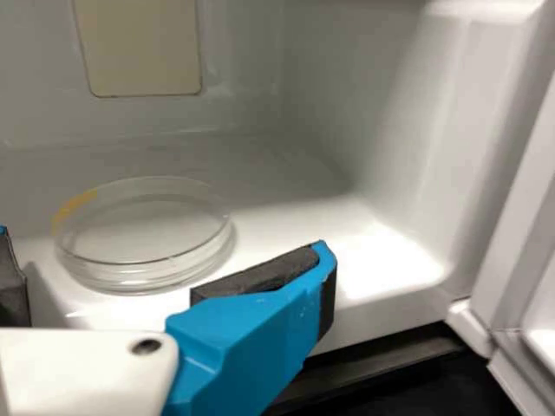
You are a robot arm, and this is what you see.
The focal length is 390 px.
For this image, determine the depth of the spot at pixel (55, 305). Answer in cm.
Seen from the camera, the spot at pixel (55, 305) lies at a depth of 19.2cm.

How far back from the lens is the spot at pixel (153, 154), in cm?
Measured from the camera, the spot at pixel (153, 154) is 37.2cm away.

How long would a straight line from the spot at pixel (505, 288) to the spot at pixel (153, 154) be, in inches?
The spot at pixel (505, 288) and the spot at pixel (153, 154) are 12.0in apart.

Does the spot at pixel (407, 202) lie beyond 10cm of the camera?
Yes.

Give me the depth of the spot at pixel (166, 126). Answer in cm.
The spot at pixel (166, 126) appears at a camera distance of 40.6cm.

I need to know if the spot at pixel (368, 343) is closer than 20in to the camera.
Yes.

